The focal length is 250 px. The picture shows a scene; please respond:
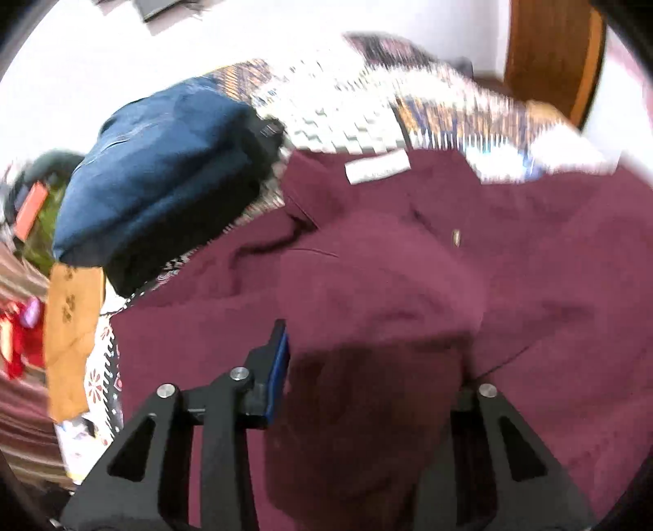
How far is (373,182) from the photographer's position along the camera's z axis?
0.722ft

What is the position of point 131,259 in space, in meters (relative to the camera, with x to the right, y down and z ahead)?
(-0.205, -0.005, 0.203)

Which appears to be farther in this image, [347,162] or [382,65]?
[382,65]

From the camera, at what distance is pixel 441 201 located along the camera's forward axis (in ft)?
0.645

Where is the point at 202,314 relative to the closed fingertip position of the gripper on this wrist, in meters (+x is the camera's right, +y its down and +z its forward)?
(-0.089, 0.001, 0.030)

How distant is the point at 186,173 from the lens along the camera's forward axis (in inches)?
6.72

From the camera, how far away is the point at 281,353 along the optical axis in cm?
9.0

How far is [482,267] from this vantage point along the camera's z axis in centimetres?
16.4

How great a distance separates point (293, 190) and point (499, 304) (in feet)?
0.559

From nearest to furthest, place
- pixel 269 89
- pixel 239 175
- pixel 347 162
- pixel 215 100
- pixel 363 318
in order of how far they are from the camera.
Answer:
pixel 363 318
pixel 215 100
pixel 239 175
pixel 347 162
pixel 269 89

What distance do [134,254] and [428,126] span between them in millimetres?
373

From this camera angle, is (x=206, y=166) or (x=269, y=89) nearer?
(x=206, y=166)

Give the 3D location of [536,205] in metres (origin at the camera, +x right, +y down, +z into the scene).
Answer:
(0.205, -0.057, 0.179)

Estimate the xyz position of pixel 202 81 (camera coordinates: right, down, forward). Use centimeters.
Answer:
(-14.2, -20.6, 20.1)

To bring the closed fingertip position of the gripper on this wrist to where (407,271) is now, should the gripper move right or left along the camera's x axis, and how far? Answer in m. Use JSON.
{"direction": "right", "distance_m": 0.037}

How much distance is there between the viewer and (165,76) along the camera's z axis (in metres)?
0.769

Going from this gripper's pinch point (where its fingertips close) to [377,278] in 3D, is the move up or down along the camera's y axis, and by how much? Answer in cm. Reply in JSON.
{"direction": "up", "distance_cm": 2.8}

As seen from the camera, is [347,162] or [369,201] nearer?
[369,201]

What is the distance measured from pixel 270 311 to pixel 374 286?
7.9cm

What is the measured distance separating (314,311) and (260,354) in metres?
0.033

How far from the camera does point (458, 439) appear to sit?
0.204ft

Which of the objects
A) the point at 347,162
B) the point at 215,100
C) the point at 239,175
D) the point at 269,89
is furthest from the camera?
the point at 269,89

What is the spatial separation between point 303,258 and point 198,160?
0.125m

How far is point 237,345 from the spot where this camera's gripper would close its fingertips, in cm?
6.6

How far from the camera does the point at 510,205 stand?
18.9 cm

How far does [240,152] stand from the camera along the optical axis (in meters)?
0.193

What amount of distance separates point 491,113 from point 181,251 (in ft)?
1.732
